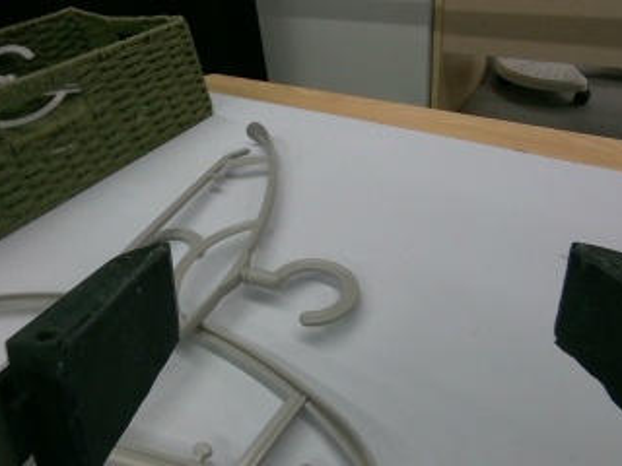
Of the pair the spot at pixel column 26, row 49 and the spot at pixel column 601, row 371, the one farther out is the spot at pixel column 26, row 49.
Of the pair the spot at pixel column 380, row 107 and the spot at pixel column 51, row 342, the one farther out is the spot at pixel column 380, row 107.
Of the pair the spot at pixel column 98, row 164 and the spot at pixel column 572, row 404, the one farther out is the spot at pixel column 98, row 164.
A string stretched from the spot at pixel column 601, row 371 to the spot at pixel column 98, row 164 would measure forty-nine centimetres.
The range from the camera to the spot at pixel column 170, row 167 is forty-seven centimetres.
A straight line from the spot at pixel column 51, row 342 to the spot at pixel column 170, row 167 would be forty-four centimetres long.
